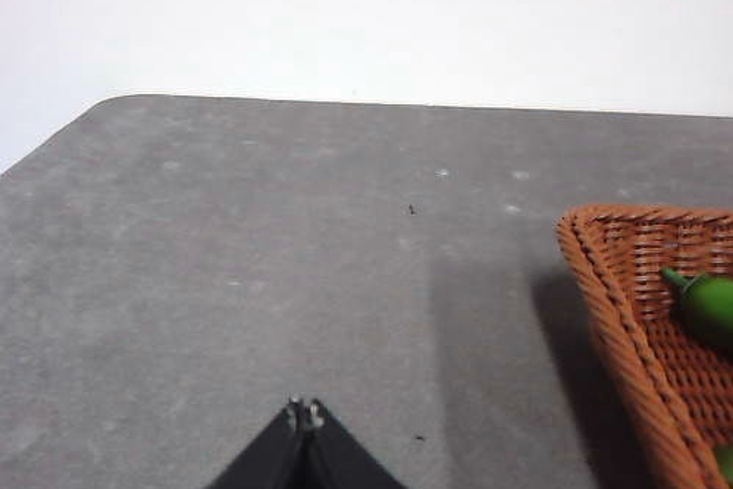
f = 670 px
estimated depth of the wicker basket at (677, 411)	225mm
the green pepper at (723, 312) left/right of gripper	Right
axial distance tip to the green pepper at (723, 312)	187mm
L/R offset from the jaws to the wicker basket	Right 125mm
